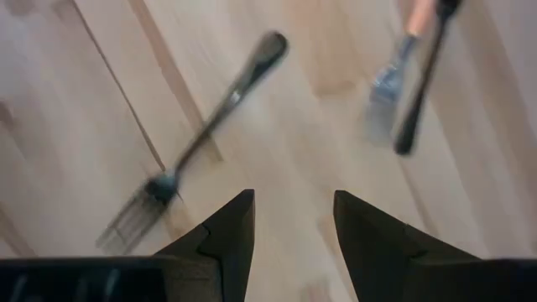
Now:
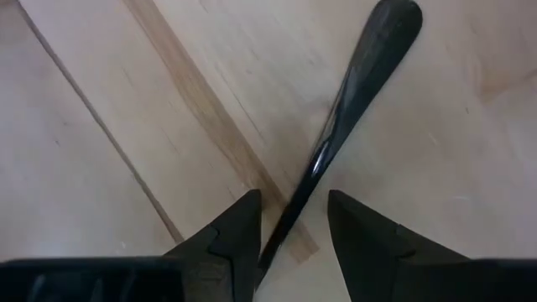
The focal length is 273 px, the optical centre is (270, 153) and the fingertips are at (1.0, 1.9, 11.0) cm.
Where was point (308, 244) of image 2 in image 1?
[217, 154]
